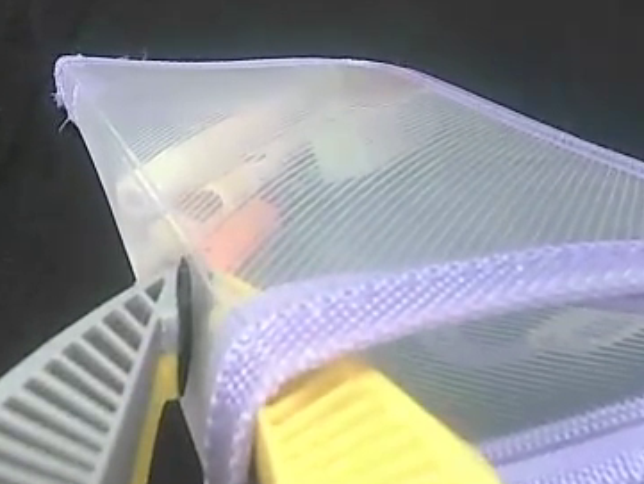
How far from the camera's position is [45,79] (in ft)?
0.85

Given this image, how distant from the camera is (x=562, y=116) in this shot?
1.026 feet

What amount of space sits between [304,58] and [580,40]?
11.7cm

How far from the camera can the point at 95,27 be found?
10.42 inches

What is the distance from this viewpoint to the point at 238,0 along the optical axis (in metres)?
0.28

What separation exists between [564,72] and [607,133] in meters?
0.03

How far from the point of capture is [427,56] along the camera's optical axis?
298 millimetres

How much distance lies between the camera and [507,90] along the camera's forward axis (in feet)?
1.01

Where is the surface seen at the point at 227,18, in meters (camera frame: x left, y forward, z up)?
(0.033, 0.277, 0.078)

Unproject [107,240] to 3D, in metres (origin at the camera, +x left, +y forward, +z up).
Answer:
(0.071, 0.265, 0.000)

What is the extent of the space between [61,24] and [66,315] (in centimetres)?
9.6

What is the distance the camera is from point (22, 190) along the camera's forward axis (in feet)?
0.84

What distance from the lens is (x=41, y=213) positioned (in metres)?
0.26

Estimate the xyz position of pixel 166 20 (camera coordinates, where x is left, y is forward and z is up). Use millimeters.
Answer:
(53, 271, 76)

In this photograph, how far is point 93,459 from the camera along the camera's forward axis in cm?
9.1
